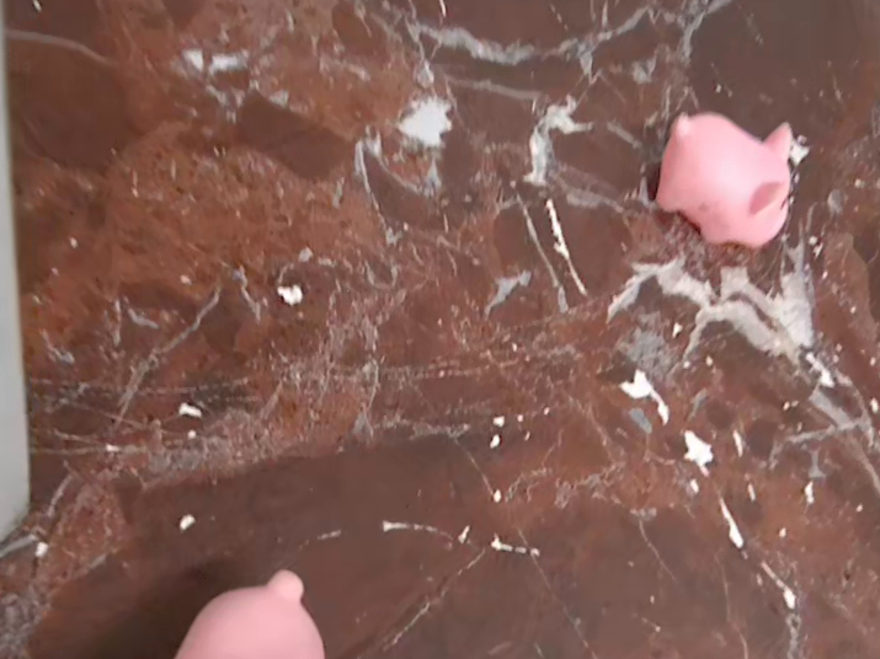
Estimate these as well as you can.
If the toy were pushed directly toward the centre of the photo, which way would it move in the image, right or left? Left.
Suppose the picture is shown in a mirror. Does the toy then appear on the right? No.
